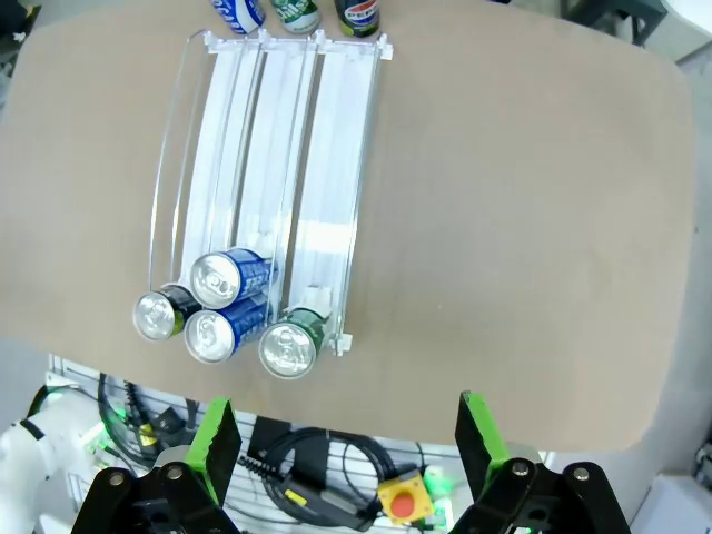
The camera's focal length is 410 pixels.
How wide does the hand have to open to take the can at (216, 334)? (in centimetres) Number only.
4.1

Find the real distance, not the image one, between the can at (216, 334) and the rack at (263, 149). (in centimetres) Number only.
23.8

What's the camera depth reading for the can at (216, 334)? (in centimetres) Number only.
35.4

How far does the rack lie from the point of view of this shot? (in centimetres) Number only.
46.9

